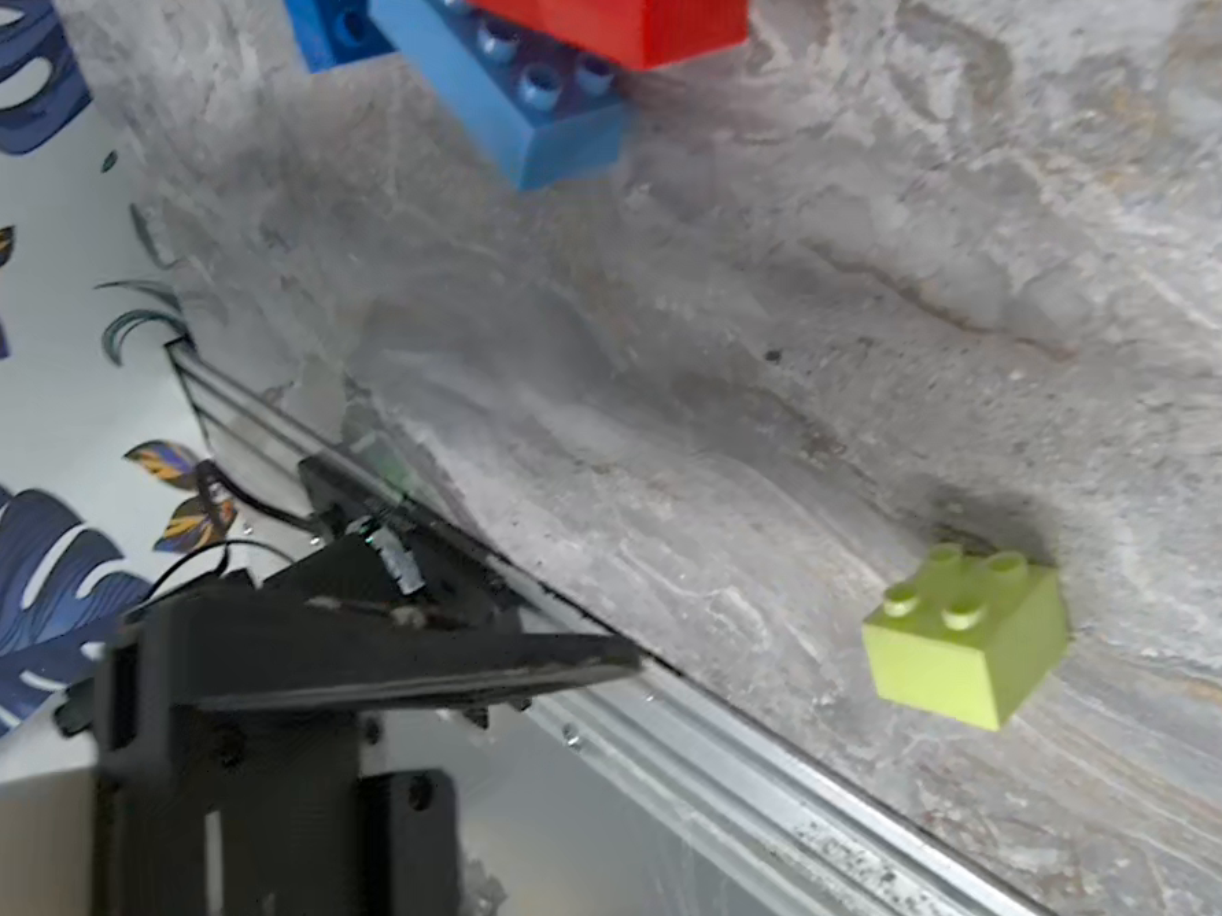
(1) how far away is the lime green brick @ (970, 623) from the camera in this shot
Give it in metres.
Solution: around 0.188 m
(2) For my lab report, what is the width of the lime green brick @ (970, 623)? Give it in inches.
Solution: around 1.6 in
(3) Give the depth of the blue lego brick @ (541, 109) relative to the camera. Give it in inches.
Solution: around 8.3 in
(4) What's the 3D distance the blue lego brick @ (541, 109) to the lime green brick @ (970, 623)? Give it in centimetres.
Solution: around 14.3 cm
